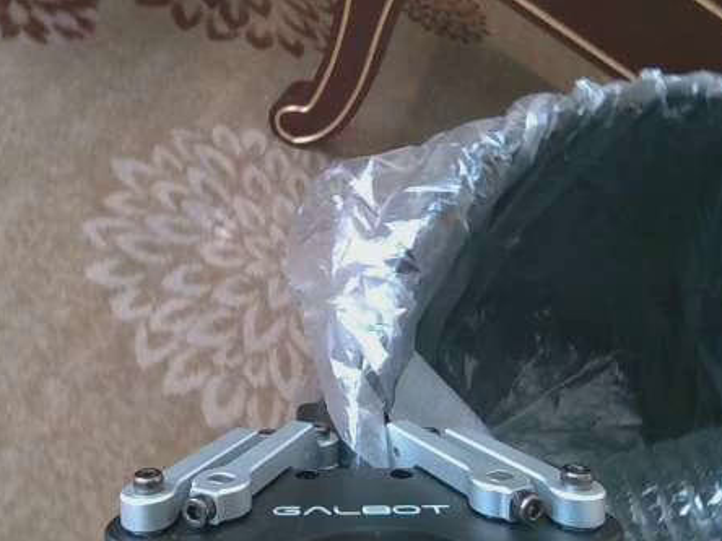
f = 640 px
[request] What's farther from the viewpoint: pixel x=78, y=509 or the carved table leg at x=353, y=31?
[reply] carved table leg at x=353, y=31
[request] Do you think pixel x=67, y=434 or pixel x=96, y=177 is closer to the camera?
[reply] pixel x=67, y=434
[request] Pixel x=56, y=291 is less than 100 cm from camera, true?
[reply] Yep.
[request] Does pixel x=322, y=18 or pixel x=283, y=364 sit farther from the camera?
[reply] pixel x=322, y=18
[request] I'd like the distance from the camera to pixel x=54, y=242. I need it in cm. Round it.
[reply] 60
